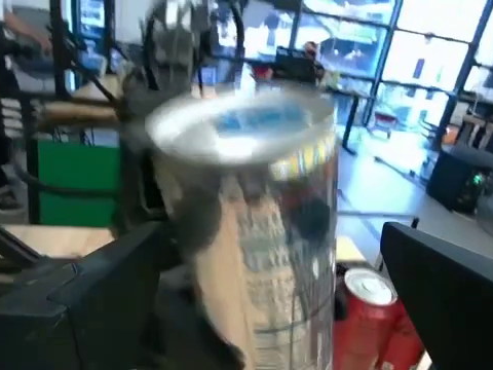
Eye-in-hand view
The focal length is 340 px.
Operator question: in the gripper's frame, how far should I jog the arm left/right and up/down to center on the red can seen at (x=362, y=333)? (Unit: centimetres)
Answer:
10.1 centimetres right; 20.0 centimetres down.
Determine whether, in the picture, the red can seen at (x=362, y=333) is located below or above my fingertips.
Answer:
Below.
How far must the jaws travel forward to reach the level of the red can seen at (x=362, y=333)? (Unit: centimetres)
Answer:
About 15.9 centimetres.
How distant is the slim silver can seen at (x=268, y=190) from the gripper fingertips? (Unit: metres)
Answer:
About 0.019 metres.
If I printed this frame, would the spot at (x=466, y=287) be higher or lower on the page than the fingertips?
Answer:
Lower.
